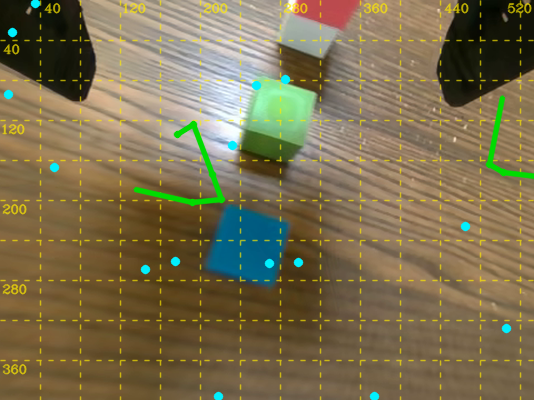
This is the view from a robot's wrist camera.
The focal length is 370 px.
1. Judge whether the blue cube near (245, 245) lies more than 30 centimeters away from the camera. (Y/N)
N
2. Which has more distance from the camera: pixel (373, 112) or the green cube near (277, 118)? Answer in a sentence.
Looking at the green cube near (277, 118) and pixel (373, 112), the one further back is pixel (373, 112).
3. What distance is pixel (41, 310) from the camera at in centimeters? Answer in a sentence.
Measured from the camera, pixel (41, 310) is 15.3 centimeters away.
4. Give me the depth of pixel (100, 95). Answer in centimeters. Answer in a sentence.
The camera sees pixel (100, 95) at a depth of 16.8 centimeters.
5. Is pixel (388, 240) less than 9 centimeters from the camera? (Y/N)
N
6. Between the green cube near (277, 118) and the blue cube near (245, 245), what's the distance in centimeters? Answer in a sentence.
The green cube near (277, 118) and the blue cube near (245, 245) are 5.5 centimeters apart.
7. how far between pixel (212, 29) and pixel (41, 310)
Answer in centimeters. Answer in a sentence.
Measured point to point, pixel (212, 29) and pixel (41, 310) are 15.2 centimeters apart.
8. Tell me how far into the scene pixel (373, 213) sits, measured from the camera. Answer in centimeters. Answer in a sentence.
Relative to the camera, pixel (373, 213) sits at a depth of 18.3 centimeters.
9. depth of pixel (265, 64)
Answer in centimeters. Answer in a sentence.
The z-distance from the camera to pixel (265, 64) is 18.5 centimeters.
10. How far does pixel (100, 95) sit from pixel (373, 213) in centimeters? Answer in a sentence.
The Euclidean distance from pixel (373, 213) to pixel (100, 95) measures 14.2 centimeters.
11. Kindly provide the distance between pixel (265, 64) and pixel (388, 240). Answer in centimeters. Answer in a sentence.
Pixel (265, 64) and pixel (388, 240) are 10.9 centimeters apart.
